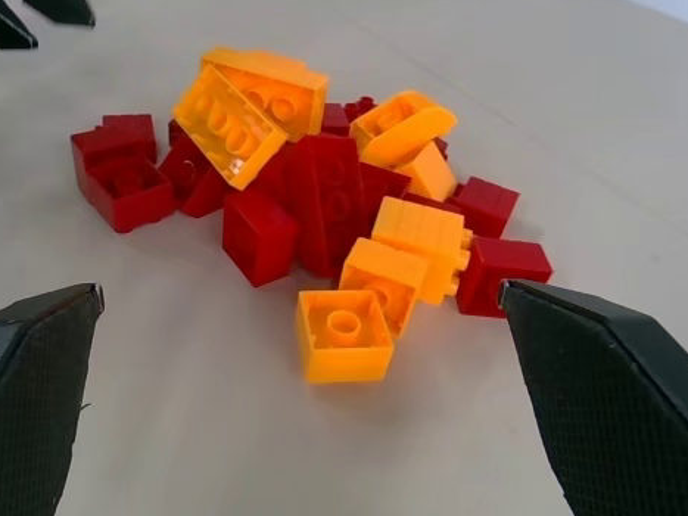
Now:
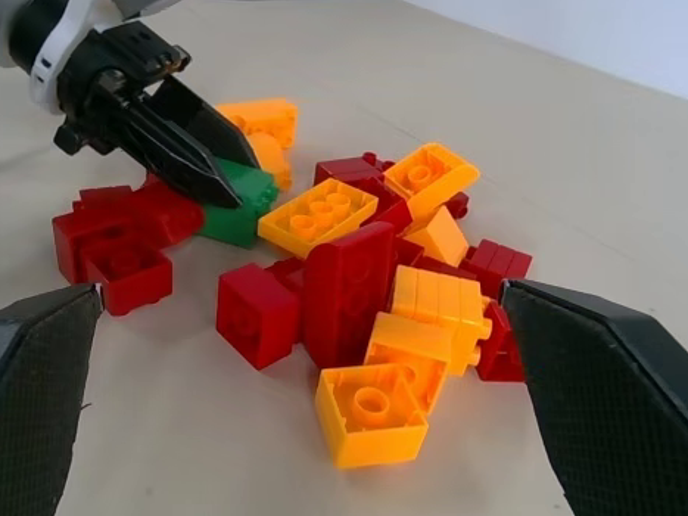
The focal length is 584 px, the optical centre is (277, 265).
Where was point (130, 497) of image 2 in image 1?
[118, 391]
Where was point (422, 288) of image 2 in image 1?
[403, 218]
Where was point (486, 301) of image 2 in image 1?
[469, 235]
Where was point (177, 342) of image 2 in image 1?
[175, 260]
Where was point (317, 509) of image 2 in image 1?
[284, 412]
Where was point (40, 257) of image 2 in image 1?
[55, 176]
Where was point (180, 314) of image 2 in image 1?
[180, 235]
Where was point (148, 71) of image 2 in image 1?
moved
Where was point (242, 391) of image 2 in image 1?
[229, 307]
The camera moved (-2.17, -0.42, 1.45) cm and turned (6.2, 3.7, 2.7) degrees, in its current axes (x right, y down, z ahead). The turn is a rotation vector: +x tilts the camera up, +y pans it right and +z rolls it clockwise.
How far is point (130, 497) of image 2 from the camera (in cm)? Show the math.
Same point in image 1: (118, 391)
Lens distortion: small
With the camera's turn undone = (118, 391) rotated by (-6.2, -3.7, -2.7) degrees = (79, 471)
Parallax in x = 79 - 130 = -51 px
Pixels from centre = 79 - 277 = -198 px
Depth = (focal length * move right - pixels from centre * move ahead) / parallax = (584 * (-2.17) - (-198) * 1.45) / (-51) = (-1267.28 - (-287.1)) / (-51) = -980.18 / (-51) = 19.2 cm
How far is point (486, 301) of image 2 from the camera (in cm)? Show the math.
Same point in image 1: (469, 235)
Lens distortion: small
With the camera's turn undone = (469, 235) rotated by (-6.2, -3.7, -2.7) degrees = (428, 290)
Parallax in x = 428 - 486 = -58 px
Pixels from centre = 428 - 277 = 151 px
Depth = (focal length * move right - pixels from centre * move ahead) / parallax = (584 * (-2.17) - 151 * 1.45) / (-58) = (-1267.28 - 218.95) / (-58) = -1486.23 / (-58) = 25.6 cm
